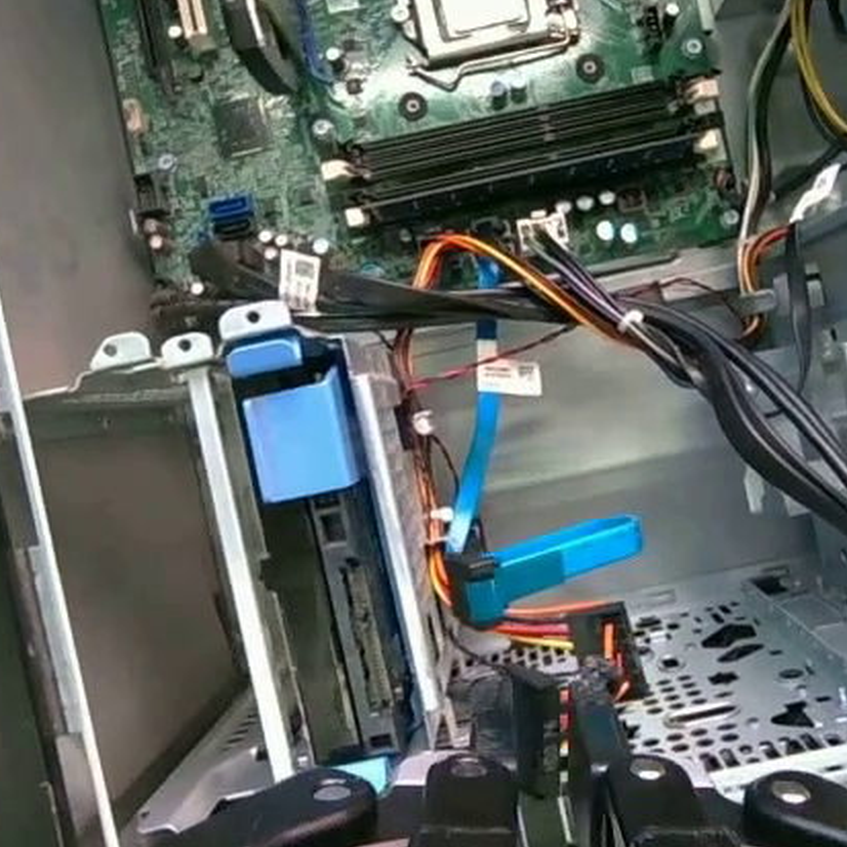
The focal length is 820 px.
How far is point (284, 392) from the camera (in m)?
0.197
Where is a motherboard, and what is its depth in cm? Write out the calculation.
Location: (359, 74)
Edge pixels: (122, 94), (716, 60)
Apparent size = √((716 − 122)² + (94 − 60)²) = 595 px
True size ≈ 24.6 cm
Depth = focal length × true size ÷ apparent size = 820 × 24.6 ÷ 595 = 33.9 cm
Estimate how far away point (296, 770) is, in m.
0.200
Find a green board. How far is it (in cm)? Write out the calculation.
Location: (222, 136)
Edge pixels: (121, 95), (714, 62)
Apparent size = √((714 − 121)² + (95 − 62)²) = 594 px
True size ≈ 24.6 cm
Depth = focal length × true size ÷ apparent size = 820 × 24.6 ÷ 594 = 34.0 cm
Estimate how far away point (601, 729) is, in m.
0.128
